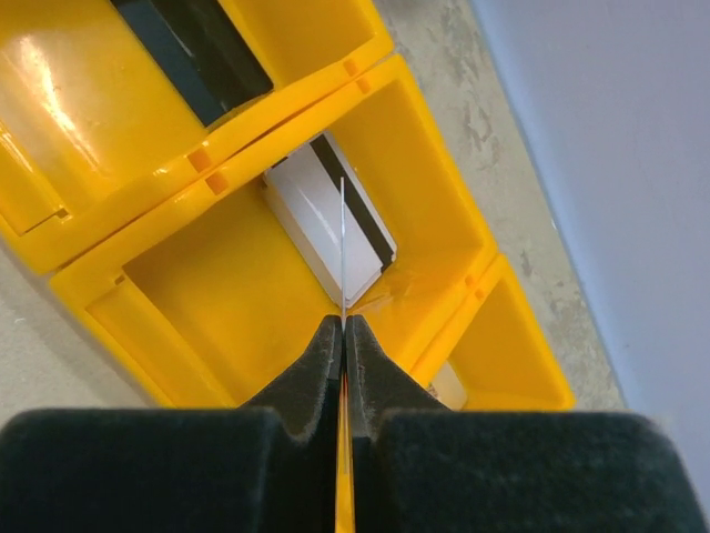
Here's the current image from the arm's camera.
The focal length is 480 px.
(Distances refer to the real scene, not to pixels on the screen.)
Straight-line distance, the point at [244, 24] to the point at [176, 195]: 155 millimetres.
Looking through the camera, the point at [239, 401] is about 241 millimetres away.
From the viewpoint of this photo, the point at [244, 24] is 268 millimetres away.
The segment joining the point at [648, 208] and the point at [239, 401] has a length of 394 millimetres.
